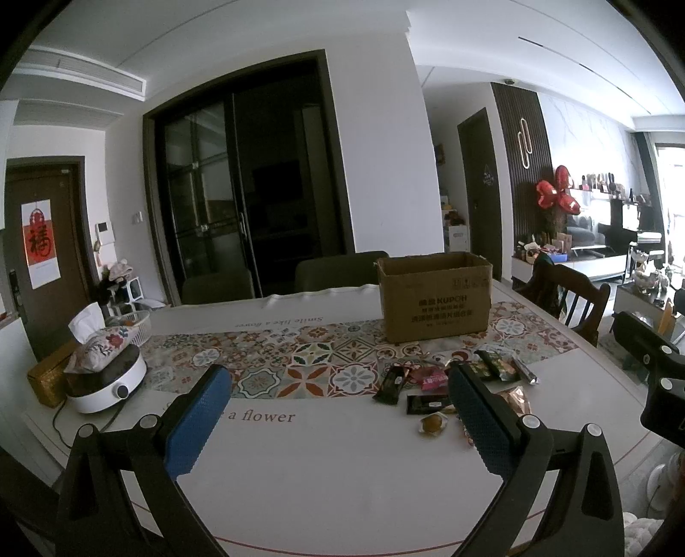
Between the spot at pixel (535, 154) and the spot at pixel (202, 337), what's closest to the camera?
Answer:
The spot at pixel (202, 337)
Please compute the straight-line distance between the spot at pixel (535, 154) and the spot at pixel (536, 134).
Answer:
0.26 m
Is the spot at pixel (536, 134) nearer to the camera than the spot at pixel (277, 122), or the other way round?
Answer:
The spot at pixel (277, 122)
